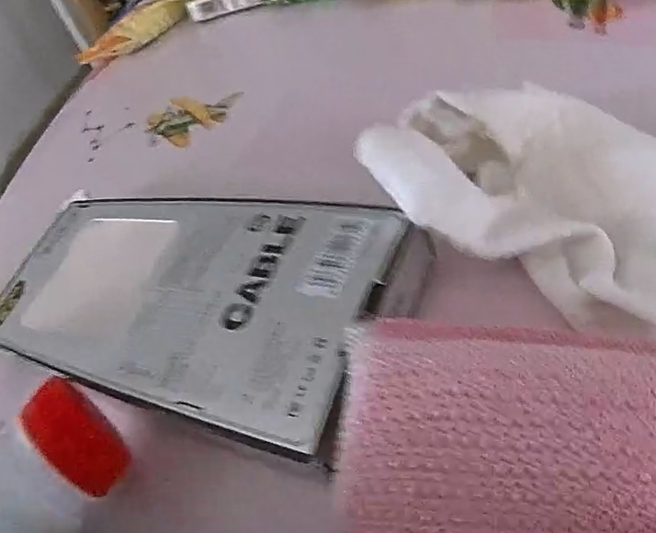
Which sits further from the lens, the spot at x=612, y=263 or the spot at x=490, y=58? the spot at x=490, y=58
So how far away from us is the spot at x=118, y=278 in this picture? 0.203 m
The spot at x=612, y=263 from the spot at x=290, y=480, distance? 0.113 m
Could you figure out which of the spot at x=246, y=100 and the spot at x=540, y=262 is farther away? the spot at x=246, y=100
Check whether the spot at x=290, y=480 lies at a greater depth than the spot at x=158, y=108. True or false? false
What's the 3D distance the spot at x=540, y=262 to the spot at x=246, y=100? 0.209 m
